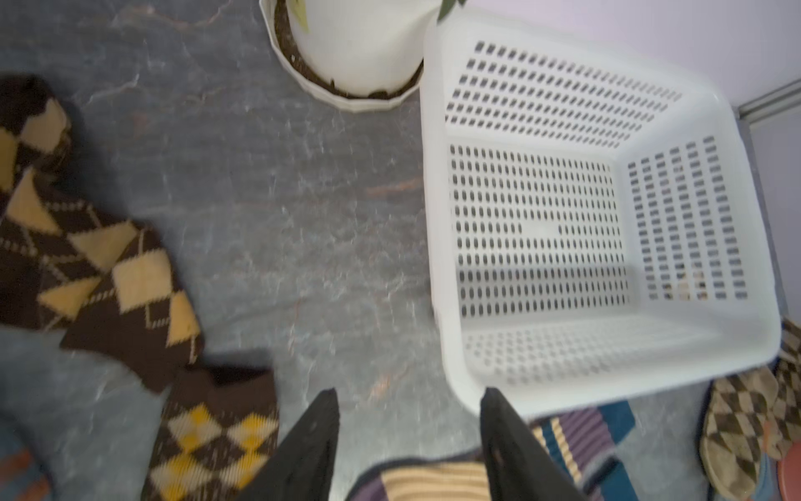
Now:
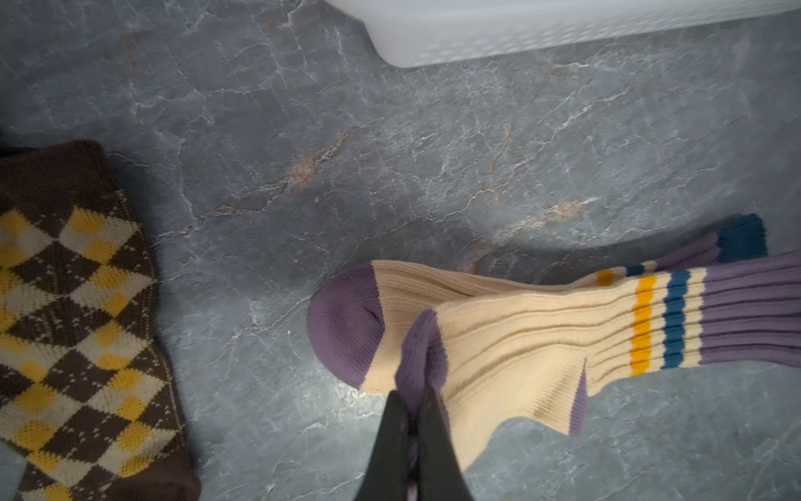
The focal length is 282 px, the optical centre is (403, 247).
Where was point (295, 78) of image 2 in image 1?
[386, 329]
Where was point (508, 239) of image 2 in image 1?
hidden
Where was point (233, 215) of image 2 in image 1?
hidden
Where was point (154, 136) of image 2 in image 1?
[297, 359]
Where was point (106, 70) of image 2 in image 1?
[281, 318]
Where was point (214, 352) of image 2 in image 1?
out of view
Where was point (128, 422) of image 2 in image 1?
out of view
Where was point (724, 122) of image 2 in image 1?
hidden
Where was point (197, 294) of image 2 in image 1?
hidden
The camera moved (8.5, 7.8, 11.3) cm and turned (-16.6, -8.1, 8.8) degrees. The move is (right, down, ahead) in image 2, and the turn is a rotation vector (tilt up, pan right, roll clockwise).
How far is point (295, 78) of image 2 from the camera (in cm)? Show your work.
Match in image 1: (386, 329)
Lens distortion: small, but non-square pixels can throw off triangulation
Depth by eye: about 15.2 cm
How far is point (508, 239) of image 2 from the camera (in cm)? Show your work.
Match in image 1: hidden, so can't triangulate
Depth by eye: about 17.9 cm
